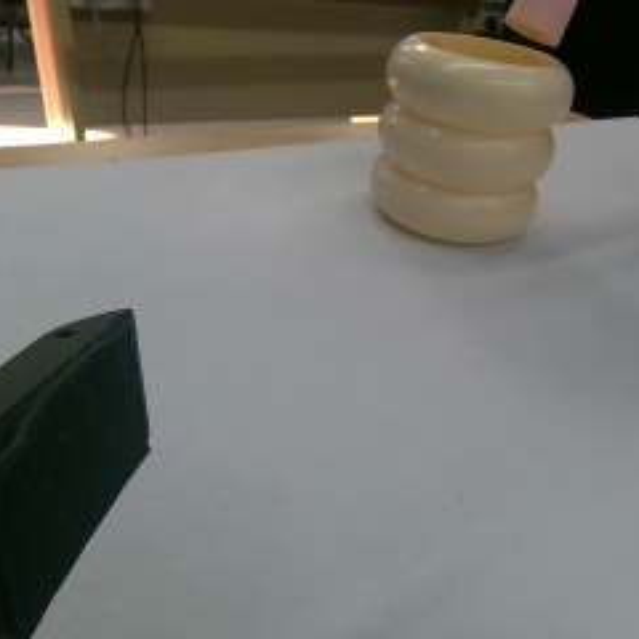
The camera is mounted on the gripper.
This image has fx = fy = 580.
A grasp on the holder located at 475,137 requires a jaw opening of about 9.6 cm.
